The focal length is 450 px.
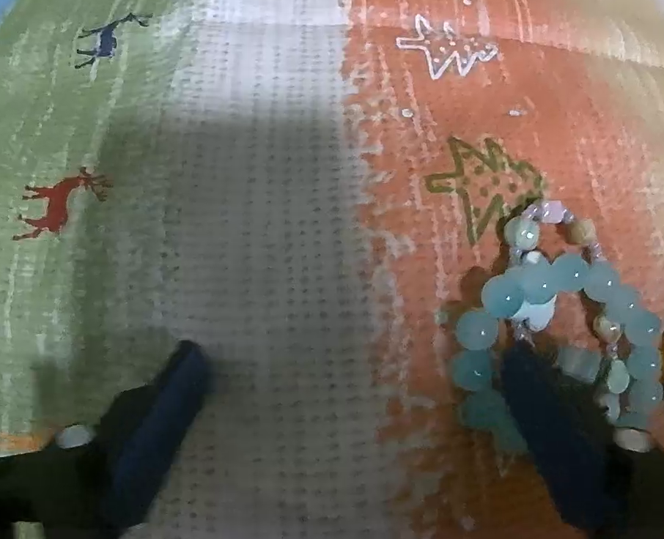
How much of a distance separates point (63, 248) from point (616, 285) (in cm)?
16.9

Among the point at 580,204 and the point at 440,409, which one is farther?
the point at 580,204

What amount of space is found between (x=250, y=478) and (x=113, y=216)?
0.087 meters

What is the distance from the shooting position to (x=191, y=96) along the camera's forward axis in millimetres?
146

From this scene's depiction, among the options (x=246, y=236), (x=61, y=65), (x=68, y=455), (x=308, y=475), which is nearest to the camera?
(x=68, y=455)

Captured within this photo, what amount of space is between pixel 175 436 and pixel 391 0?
0.182 m

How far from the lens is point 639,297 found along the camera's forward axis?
0.125m

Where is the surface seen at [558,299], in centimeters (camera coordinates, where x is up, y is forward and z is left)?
(-1.0, 12.4, -6.8)

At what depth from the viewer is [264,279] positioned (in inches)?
4.85

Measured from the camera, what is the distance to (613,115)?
15.3 centimetres

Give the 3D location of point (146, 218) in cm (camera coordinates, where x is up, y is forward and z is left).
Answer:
(1.5, 12.8, 5.7)

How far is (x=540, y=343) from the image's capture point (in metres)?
0.119

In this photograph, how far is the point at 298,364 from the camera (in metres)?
0.115

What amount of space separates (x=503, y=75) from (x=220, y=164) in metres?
0.113

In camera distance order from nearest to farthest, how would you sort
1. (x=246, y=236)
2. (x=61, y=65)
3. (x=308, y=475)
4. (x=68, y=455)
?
1. (x=68, y=455)
2. (x=308, y=475)
3. (x=246, y=236)
4. (x=61, y=65)

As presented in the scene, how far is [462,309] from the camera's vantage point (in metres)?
0.122

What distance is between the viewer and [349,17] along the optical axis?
164 mm

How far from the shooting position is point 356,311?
0.121 meters

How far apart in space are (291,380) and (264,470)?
25 mm

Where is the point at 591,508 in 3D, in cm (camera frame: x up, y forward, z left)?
(-4.4, 6.2, -4.5)

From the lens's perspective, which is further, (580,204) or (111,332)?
(580,204)

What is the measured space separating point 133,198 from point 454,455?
0.392ft

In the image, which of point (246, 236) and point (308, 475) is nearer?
point (308, 475)
